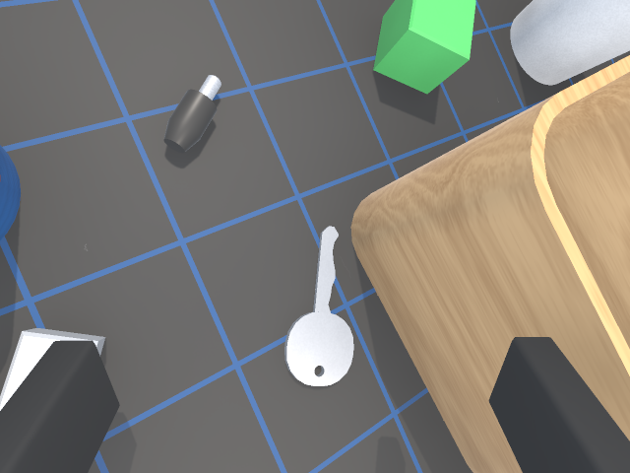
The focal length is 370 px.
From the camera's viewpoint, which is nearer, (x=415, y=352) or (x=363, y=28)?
(x=415, y=352)

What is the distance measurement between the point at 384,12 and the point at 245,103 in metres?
0.089

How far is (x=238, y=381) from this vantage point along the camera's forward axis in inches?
5.17

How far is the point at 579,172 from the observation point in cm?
16.1

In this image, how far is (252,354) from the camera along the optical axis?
0.441ft

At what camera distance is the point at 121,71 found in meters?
0.134

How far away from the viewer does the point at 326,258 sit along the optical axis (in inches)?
5.80

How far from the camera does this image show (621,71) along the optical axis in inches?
3.66

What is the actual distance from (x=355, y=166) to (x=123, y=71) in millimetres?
95

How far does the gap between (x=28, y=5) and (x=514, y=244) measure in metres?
0.169

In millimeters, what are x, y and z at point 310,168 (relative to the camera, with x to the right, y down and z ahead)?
(-2, -28, 154)

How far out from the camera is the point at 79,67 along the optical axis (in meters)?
0.129

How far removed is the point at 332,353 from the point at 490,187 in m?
0.085

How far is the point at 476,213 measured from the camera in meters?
0.092

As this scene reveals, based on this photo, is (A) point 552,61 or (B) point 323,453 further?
(A) point 552,61

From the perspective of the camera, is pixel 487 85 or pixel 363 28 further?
pixel 487 85

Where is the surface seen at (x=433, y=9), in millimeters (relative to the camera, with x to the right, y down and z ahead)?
(48, -92, 151)
